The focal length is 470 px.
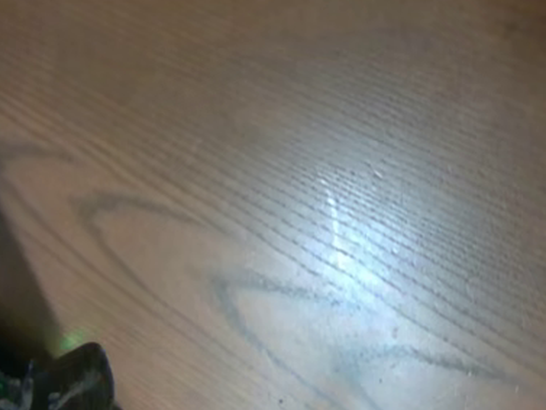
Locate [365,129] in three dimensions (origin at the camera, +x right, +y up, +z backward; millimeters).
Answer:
(48, 39, -239)

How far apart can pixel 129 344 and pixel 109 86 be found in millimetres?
186

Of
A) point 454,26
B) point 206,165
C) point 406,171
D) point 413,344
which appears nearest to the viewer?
point 454,26

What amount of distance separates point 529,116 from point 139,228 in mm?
246

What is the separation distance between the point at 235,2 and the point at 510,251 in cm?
19.1

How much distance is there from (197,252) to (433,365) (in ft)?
0.53

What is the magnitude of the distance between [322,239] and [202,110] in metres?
0.10

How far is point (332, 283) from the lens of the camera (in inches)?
10.69

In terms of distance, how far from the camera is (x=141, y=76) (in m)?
0.29

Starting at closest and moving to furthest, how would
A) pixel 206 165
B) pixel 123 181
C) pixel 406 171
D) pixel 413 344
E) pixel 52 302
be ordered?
pixel 406 171 < pixel 413 344 < pixel 206 165 < pixel 123 181 < pixel 52 302

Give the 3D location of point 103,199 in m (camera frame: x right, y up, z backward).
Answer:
(-0.112, 0.004, -0.333)

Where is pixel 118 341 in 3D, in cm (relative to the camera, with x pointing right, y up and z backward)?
(-11.5, -10.3, -36.8)

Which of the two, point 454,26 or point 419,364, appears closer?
point 454,26

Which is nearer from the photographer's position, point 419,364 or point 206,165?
point 419,364

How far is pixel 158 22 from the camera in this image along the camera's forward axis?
27.7 centimetres

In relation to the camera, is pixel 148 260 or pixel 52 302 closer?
pixel 148 260

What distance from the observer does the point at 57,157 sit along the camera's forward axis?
1.123 ft

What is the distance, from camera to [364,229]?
0.832ft

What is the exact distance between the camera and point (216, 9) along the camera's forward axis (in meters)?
0.26

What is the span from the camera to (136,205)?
0.32 metres

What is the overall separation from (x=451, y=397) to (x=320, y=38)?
0.690 feet

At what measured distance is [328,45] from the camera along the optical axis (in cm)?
23.6

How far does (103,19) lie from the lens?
0.963ft
